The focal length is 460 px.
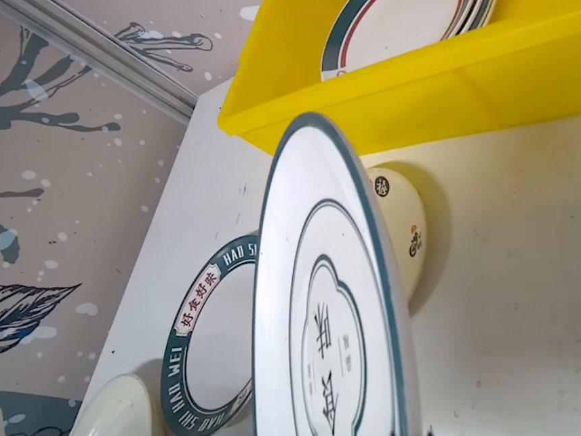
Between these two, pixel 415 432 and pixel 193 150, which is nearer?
pixel 415 432

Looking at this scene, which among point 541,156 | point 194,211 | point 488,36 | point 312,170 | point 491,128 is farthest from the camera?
point 194,211

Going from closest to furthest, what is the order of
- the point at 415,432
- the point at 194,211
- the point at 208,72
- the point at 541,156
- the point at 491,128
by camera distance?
the point at 415,432
the point at 541,156
the point at 491,128
the point at 194,211
the point at 208,72

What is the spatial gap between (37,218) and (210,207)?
266mm

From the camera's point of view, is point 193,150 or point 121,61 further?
point 121,61

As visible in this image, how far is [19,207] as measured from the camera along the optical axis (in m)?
0.743

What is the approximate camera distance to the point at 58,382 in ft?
2.436

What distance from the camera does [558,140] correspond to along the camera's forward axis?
0.276 metres

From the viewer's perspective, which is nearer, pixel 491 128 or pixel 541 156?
pixel 541 156

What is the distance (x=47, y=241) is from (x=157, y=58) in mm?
304

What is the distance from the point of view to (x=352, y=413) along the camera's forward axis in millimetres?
142

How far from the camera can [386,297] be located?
0.330ft

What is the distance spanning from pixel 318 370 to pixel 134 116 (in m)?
0.751

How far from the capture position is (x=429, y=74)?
27.4 cm

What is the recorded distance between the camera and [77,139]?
0.793m

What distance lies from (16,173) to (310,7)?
473 mm

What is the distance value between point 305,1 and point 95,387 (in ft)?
1.705

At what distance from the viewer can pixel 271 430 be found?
20.0cm

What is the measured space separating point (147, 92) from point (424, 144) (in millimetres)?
601

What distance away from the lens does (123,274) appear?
2.652 feet

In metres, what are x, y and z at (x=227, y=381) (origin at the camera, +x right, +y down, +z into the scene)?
(-0.050, 0.139, 0.453)

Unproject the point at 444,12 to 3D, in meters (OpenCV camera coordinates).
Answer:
(0.139, -0.175, 0.388)

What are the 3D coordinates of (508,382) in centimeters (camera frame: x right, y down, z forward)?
(12.7, 9.1, 24.7)
